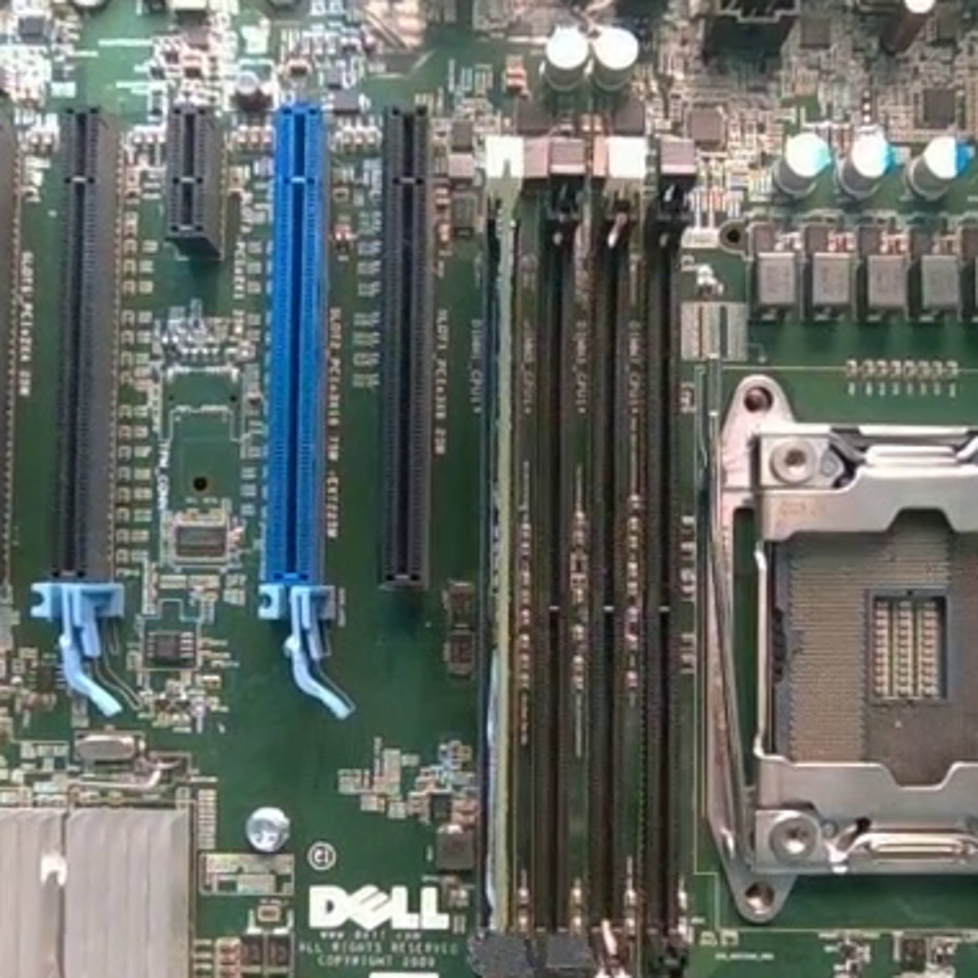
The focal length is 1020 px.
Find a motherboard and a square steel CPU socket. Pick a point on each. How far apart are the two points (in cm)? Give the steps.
Motherboard: at (362, 798), depth ≈ 19.4 cm
Square steel CPU socket: at (914, 648), depth ≈ 19.3 cm
Offset across the image ≈ 10.9 cm
Depth offset = 19.4 - 19.3 = 0.1 cm
Distance = √(offset across the image² + depth offset²) = √(10.9² + 0.1²) = 10.9 cm
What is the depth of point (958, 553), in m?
0.19
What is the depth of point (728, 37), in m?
0.19
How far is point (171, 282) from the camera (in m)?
0.20
